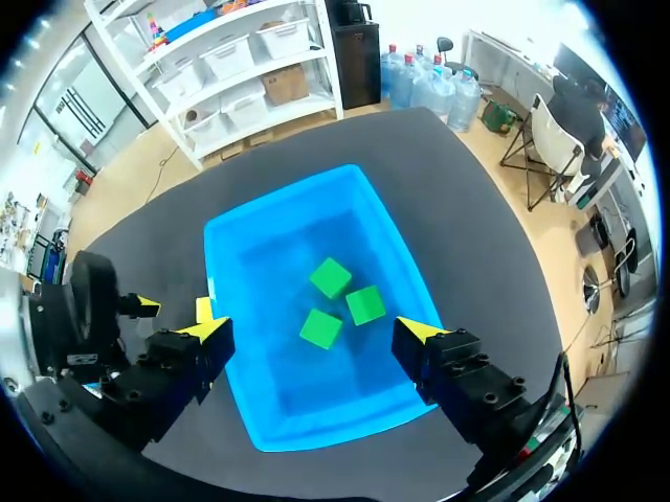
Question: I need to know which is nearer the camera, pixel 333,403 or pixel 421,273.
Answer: pixel 333,403

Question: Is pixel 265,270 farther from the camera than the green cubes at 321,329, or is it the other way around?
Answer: pixel 265,270

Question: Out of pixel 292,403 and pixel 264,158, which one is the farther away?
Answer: pixel 264,158

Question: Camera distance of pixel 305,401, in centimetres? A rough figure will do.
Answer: around 19 cm

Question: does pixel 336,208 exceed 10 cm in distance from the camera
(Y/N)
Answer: Y

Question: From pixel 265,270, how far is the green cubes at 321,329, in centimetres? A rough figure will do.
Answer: around 10 cm

